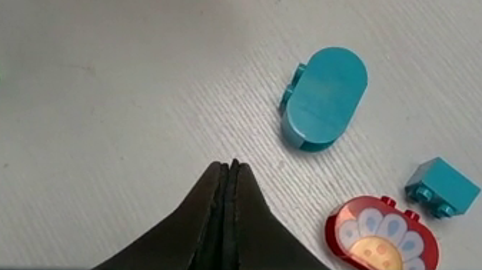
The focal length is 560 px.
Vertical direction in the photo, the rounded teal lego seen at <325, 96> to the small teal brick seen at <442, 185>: down.
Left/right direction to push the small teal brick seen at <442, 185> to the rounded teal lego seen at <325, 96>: left.
